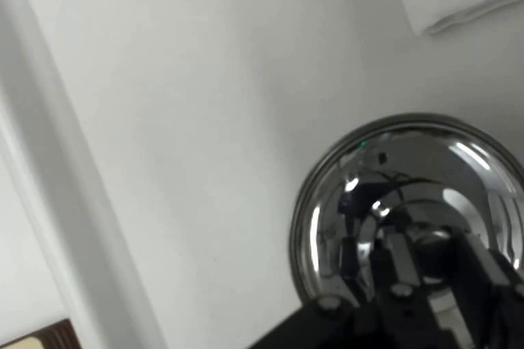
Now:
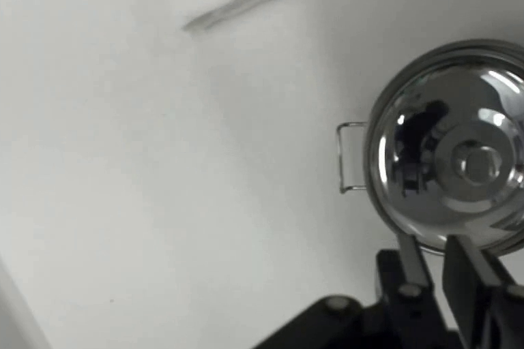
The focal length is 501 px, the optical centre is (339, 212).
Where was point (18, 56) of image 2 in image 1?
[213, 71]
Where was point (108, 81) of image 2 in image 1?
[313, 98]
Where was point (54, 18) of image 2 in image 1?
[261, 30]
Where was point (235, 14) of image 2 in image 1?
[470, 24]
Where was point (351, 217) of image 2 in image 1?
out of view
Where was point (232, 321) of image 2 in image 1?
out of view
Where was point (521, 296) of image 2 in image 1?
on the gripper
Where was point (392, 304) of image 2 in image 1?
on the gripper
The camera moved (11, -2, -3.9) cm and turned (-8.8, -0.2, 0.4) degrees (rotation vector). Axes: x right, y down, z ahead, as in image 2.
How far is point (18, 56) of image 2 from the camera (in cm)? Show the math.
In image 1: (213, 71)
Lens distortion: small
Without the rotation = (213, 71) rotated by (8.8, 0.2, -0.4) degrees = (206, -15)
Shift in x = 206 − 18 = 188 px
Pixels from centre = 206 − 339 = -133 px
Depth = (focal length × move right − pixels from centre × move ahead) ÷ shift = (501 × 11 − (-133) × (-3.9)) ÷ 188 = (5511 − 518.7) ÷ 188 = 4992.3 ÷ 188 = 26.6 cm
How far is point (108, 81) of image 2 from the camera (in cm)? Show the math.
In image 1: (313, 98)
Lens distortion: small
Without the rotation = (313, 98) rotated by (8.8, 0.2, -0.4) degrees = (312, 14)
Shift in x = 312 − 108 = 204 px
Pixels from centre = 312 − 339 = -27 px
Depth = (focal length × move right − pixels from centre × move ahead) ÷ shift = (501 × 11 − (-27) × (-3.9)) ÷ 204 = (5511 − 105.3) ÷ 204 = 5405.7 ÷ 204 = 26.5 cm
